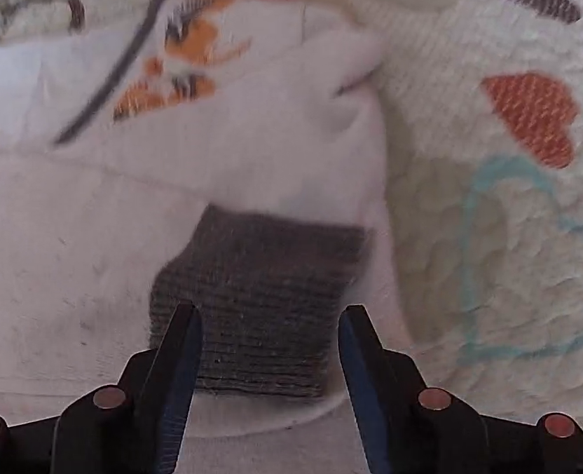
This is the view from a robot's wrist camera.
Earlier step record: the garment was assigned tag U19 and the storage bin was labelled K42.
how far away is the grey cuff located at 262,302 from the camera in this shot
0.142 m
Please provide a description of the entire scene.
A pale piece of fabric with an orange and dark printed design near the top lies on a light, quilted-looking surface decorated with a red shape and a turquoise outline. A dark grey ribbed piece of fabric rests on the pale fabric. Two dark gripper fingers extend into view from the bottom edge.
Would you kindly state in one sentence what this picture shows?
The picture shows a robotic gripper positioned over pale fabric and a dark grey ribbed piece of cloth on a patterned, light-coloured surface.
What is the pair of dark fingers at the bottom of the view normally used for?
Grasping and holding objects.
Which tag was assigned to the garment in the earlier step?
U19
